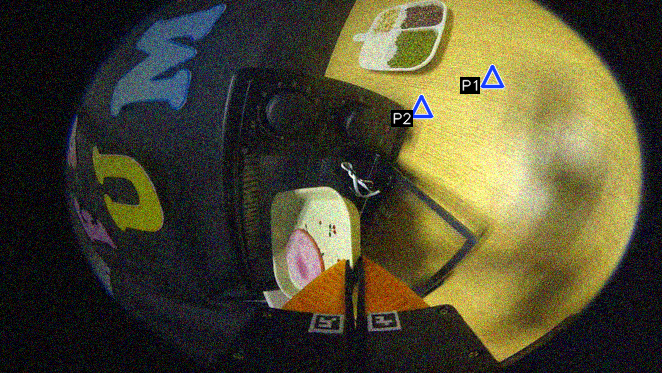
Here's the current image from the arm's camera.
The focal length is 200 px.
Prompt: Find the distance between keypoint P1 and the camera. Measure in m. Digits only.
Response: 0.097

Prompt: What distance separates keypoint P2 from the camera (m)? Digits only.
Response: 0.180

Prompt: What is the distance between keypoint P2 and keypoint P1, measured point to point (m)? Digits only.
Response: 0.094

